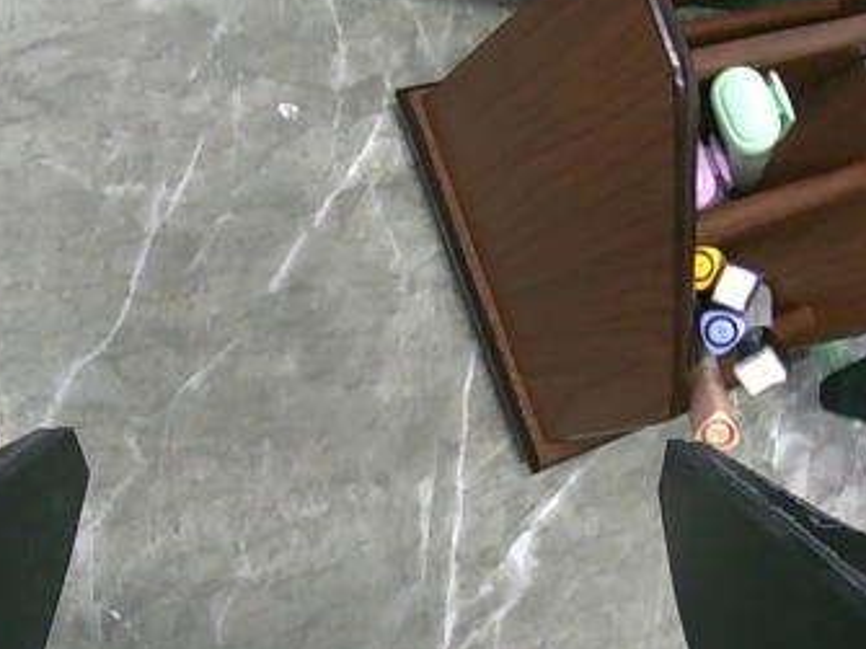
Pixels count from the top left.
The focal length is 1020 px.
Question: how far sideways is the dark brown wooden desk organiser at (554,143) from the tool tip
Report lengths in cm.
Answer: 4.7 to the right

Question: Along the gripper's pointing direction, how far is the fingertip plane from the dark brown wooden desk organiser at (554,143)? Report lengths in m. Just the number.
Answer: 0.159

